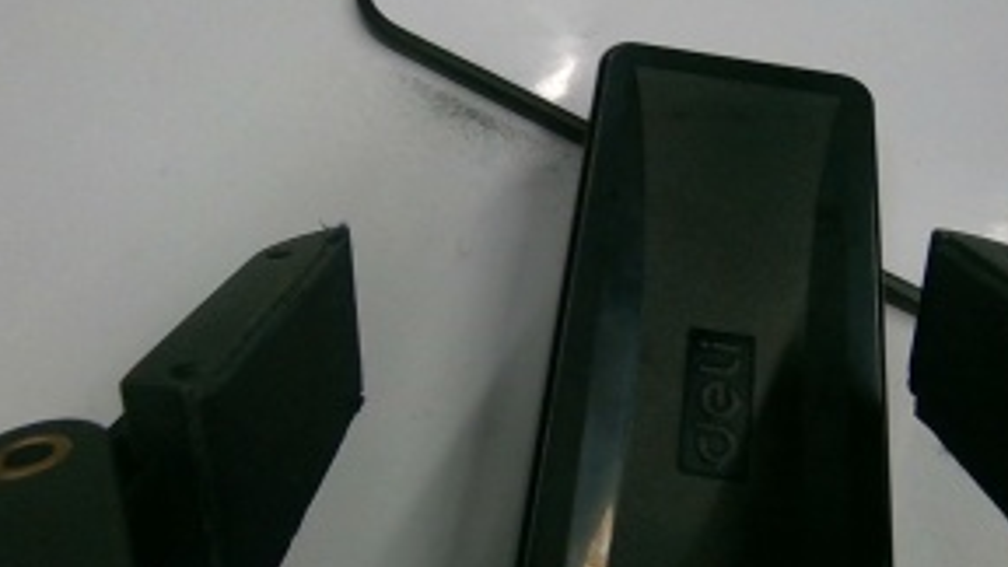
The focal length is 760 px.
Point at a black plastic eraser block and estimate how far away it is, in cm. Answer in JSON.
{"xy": [708, 523], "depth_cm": 8.7}
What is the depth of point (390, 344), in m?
0.141
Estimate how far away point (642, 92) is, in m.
0.116
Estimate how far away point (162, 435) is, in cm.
6.3
